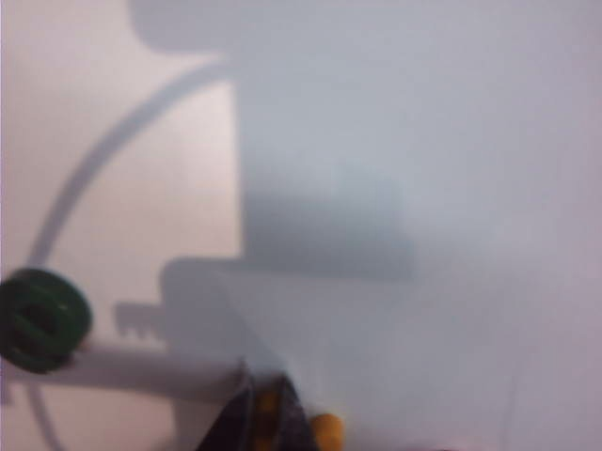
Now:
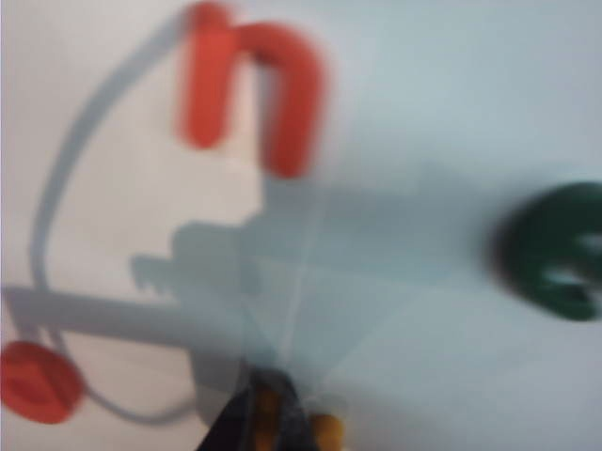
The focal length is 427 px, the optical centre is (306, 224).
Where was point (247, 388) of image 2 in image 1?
on the gripper
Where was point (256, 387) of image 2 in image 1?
on the gripper
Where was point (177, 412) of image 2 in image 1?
out of view
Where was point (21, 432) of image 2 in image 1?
out of view
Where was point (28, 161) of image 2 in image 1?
out of view
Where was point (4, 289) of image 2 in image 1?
out of view
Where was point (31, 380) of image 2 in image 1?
out of view
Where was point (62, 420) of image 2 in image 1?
out of view
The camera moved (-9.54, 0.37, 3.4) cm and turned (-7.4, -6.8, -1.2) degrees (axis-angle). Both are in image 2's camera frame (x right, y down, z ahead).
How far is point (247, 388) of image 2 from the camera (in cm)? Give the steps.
Match in image 1: it moves with the camera, so can't triangulate
Depth by eye ≈ 9.2 cm
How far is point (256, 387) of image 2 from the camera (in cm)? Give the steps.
Match in image 1: it moves with the camera, so can't triangulate
Depth by eye ≈ 9.8 cm
